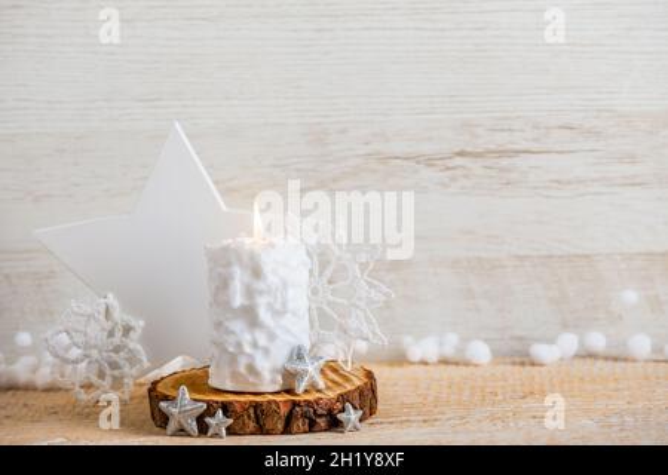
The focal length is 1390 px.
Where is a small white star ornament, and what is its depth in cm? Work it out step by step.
Pixel: (158, 251)
Edges: (149, 358), (181, 129)
Apparent size = sqrt((181 - 149)^2 + (358 - 129)^2) = 231 px
True size ≈ 16.7 cm
Distance from the camera = focal length * true size / apparent size = 1390 * 16.7 / 231 = 100.5 cm
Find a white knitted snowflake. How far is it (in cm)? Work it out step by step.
Pixel: (345, 299)
Edges: (345, 245), (345, 365)
Apparent size = 365 - 245 = 120 px
True size ≈ 8.6 cm
Distance from the camera = focal length * true size / apparent size = 1390 * 8.6 / 120 = 99.6 cm
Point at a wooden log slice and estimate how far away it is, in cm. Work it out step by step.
Pixel: (273, 404)
Edges: (149, 401), (377, 398)
Apparent size = sqrt((377 - 149)^2 + (401 - 398)^2) = 228 px
True size ≈ 14.4 cm
Distance from the camera = focal length * true size / apparent size = 1390 * 14.4 / 228 = 87.8 cm
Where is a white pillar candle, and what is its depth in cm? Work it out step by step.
Pixel: (256, 312)
Edges: (248, 391), (263, 241)
Apparent size = sqrt((263 - 248)^2 + (391 - 241)^2) = 151 px
True size ≈ 9.7 cm
Distance from the camera = focal length * true size / apparent size = 1390 * 9.7 / 151 = 89.3 cm
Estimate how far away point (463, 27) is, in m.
1.061
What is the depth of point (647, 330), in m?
1.082
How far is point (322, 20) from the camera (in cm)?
105.7
